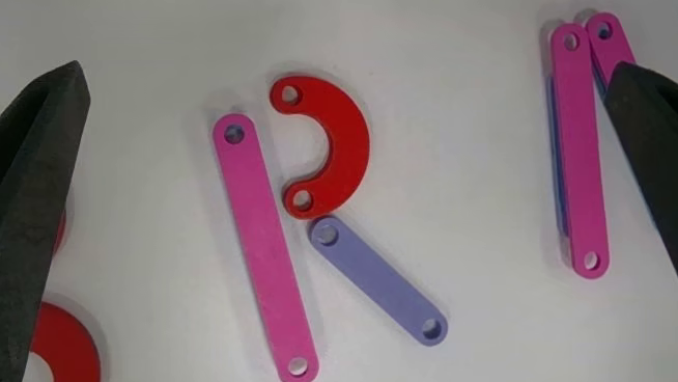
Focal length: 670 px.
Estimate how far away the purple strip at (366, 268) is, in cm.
34.5
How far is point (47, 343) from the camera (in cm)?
29.7
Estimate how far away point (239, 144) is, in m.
0.308
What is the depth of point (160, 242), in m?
0.312
